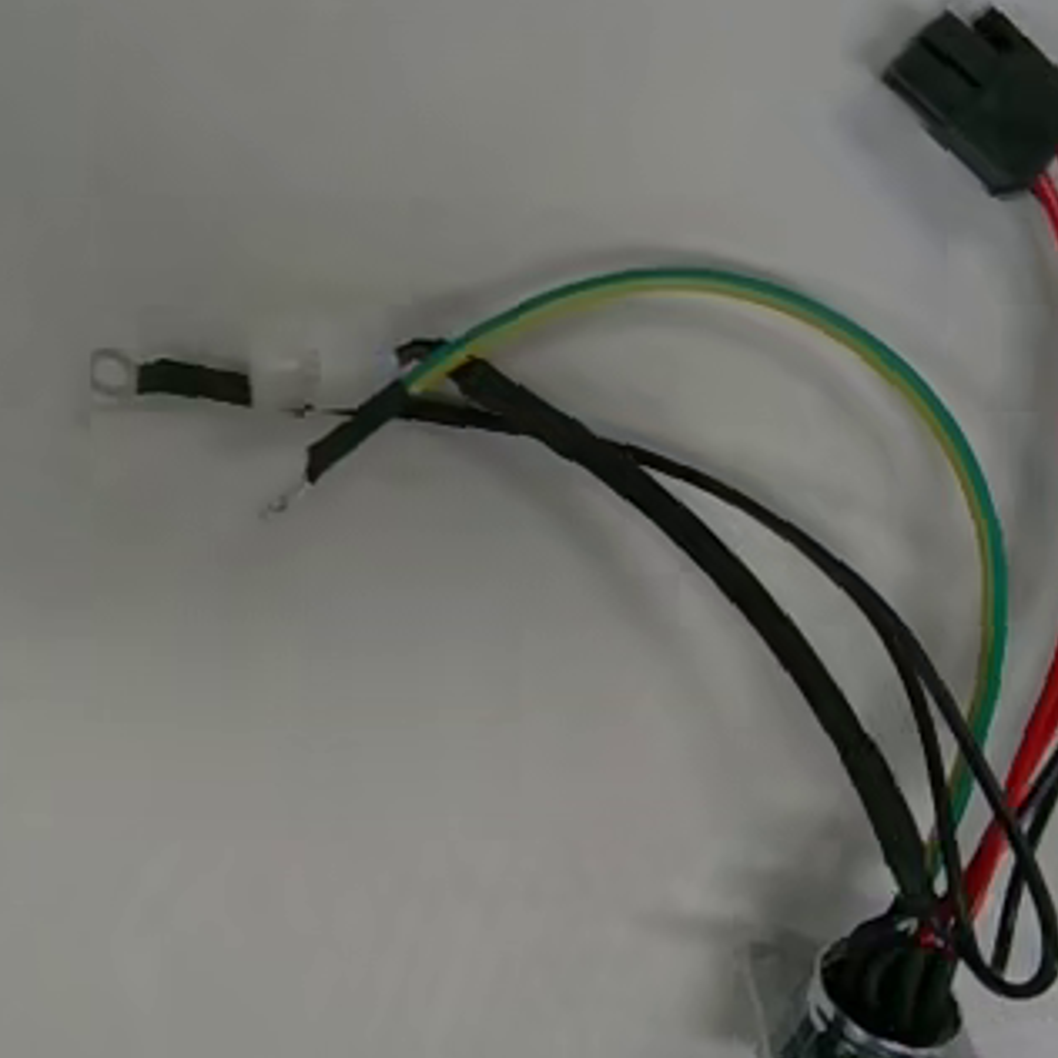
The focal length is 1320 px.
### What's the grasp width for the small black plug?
26 mm

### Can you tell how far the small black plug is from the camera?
187 mm

